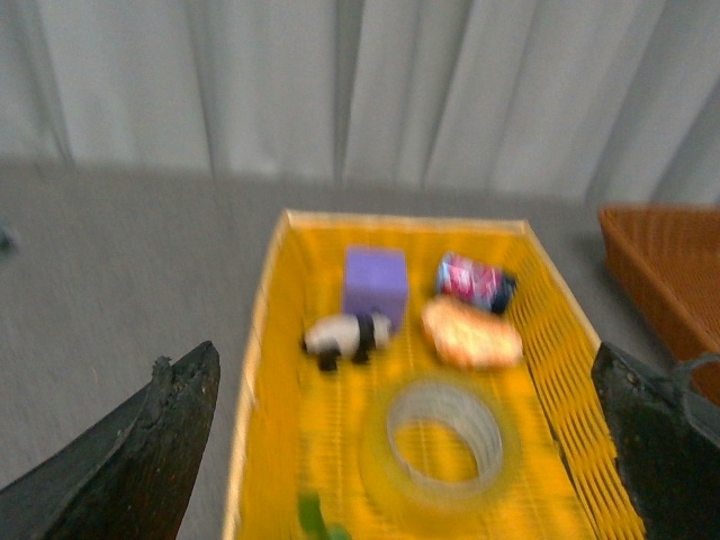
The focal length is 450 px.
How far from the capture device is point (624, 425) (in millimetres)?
87

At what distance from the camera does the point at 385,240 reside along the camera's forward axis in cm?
50.5

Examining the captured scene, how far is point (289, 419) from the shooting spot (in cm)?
35.4

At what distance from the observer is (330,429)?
0.366m

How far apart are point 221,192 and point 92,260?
0.193 metres

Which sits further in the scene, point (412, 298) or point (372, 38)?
point (372, 38)

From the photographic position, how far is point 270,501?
28.4 cm

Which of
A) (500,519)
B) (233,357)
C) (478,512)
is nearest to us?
(478,512)

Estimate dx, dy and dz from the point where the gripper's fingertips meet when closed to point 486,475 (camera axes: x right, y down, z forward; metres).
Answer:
(0.080, 0.123, 0.216)

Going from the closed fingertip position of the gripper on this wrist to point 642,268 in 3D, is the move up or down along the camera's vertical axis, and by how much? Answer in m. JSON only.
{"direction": "up", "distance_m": 0.028}

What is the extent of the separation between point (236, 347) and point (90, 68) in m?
0.443

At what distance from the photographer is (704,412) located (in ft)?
0.245

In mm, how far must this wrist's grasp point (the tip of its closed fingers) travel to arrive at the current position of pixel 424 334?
351

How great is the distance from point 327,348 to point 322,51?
392mm

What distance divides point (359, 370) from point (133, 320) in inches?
9.00

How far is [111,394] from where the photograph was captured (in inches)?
14.77

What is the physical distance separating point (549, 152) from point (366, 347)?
46.1cm

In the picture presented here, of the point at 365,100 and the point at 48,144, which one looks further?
the point at 48,144

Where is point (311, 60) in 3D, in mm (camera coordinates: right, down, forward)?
(-63, -279, 576)

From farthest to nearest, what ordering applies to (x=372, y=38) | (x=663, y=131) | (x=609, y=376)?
(x=663, y=131) > (x=372, y=38) > (x=609, y=376)

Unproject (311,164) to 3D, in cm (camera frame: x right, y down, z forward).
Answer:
(-7.3, -16.8, 67.2)

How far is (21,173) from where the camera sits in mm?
623

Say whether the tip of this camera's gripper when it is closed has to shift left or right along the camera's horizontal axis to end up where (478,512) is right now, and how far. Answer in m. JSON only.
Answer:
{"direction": "right", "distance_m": 0.067}

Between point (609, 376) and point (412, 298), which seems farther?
point (412, 298)

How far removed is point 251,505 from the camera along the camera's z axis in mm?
259

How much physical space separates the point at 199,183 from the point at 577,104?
1.785 ft

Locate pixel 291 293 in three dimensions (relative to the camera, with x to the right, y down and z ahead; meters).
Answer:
(-0.067, 0.016, 0.445)
